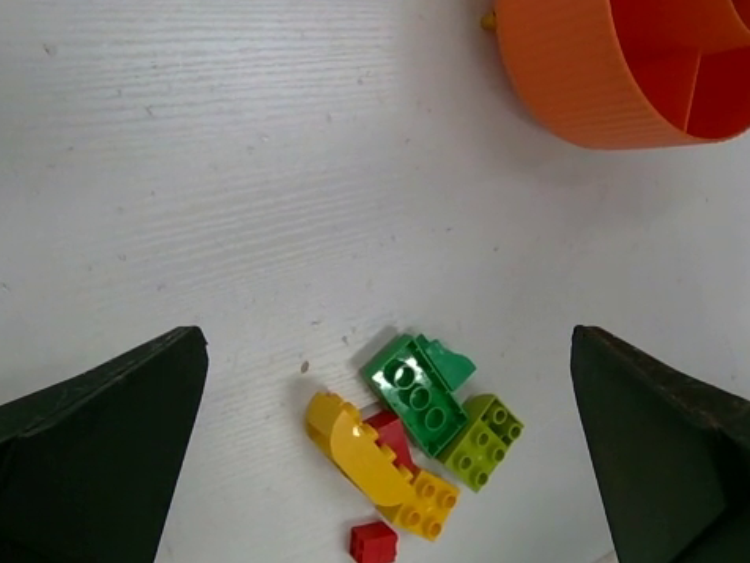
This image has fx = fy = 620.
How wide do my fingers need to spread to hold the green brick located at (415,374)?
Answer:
4.5 cm
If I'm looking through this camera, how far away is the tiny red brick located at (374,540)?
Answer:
31.6 cm
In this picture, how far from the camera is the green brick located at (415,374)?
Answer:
32.0 cm
